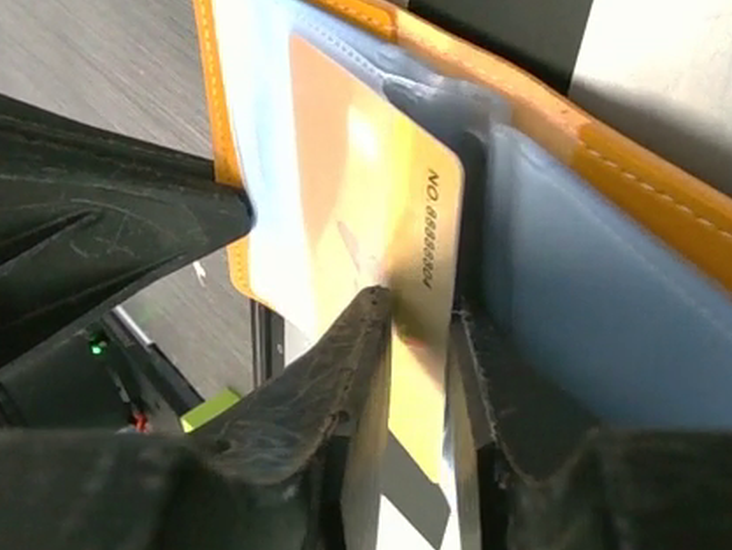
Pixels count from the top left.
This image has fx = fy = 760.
**In terms of depth, which comes first from the camera: the light blue card located at 636,294 or the cream card located at 362,188?**
light blue card

**Estimate the camera's range to pixel 373,368. Measure in millimetres.**
120

**What's nearer the camera in this picture, pixel 518,192 or pixel 515,445?**
pixel 515,445

